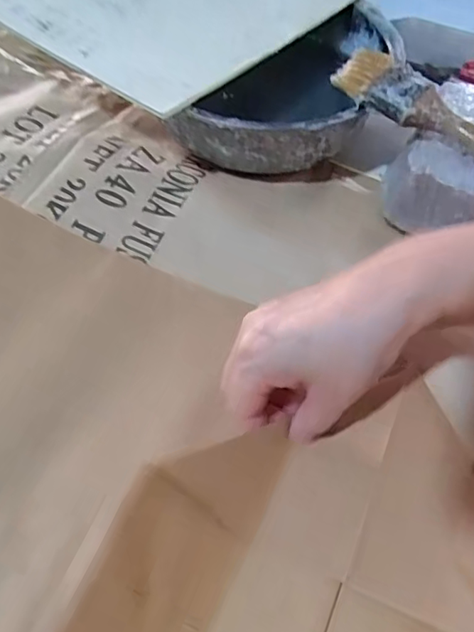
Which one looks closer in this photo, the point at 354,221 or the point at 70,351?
the point at 70,351

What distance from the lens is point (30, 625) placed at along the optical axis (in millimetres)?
279

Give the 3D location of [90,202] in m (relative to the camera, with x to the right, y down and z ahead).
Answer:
(-0.112, -0.088, 0.441)

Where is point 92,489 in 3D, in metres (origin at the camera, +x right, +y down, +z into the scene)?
(-0.080, 0.097, 0.320)

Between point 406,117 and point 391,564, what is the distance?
290mm

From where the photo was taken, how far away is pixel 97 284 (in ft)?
1.337

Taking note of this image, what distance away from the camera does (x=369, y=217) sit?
44.6 centimetres

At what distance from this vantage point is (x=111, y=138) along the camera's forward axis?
0.481 metres

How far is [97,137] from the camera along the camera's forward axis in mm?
478

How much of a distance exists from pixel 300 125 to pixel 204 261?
4.63 inches

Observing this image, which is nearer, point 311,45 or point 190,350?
point 190,350

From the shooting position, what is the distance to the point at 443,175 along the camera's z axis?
387mm

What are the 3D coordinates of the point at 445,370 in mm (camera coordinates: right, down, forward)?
(137, 36, 361)

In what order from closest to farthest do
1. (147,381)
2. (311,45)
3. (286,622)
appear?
(286,622) < (147,381) < (311,45)

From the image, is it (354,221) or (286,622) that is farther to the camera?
(354,221)

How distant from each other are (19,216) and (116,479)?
0.220 metres

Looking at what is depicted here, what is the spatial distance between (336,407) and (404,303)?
6.7 centimetres

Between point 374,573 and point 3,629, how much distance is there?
181mm

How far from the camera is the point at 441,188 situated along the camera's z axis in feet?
1.267

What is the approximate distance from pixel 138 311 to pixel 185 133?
148mm

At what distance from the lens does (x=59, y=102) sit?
0.514m

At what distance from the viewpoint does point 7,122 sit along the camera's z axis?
49.4 cm

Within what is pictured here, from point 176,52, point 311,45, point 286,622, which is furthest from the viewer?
point 311,45
